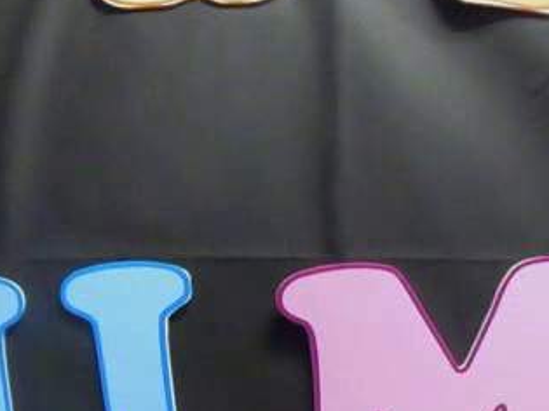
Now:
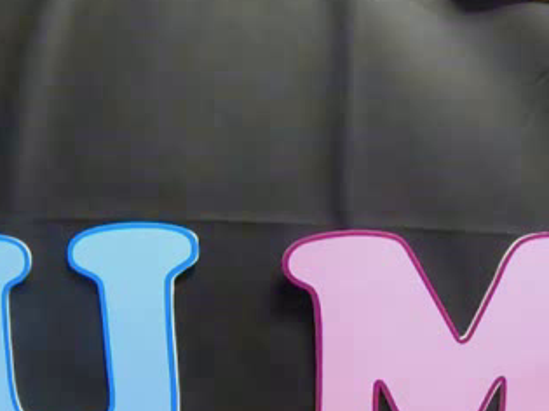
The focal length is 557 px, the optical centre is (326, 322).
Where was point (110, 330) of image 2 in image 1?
[107, 369]
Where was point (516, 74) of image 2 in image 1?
[509, 92]
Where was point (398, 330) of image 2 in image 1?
[395, 361]
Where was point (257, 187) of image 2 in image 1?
[248, 220]
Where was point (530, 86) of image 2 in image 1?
[523, 105]
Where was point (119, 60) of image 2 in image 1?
[105, 92]
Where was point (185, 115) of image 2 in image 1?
[173, 149]
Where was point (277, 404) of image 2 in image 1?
out of view
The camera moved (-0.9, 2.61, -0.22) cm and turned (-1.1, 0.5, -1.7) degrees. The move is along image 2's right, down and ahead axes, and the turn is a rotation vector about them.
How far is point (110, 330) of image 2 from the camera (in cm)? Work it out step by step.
Same point in image 1: (107, 369)
Lens distortion: too large to triangulate
Estimated depth ≈ 50.4 cm
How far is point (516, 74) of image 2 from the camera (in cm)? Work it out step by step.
Same point in image 1: (509, 92)
Lens distortion: too large to triangulate
Estimated depth ≈ 57.3 cm
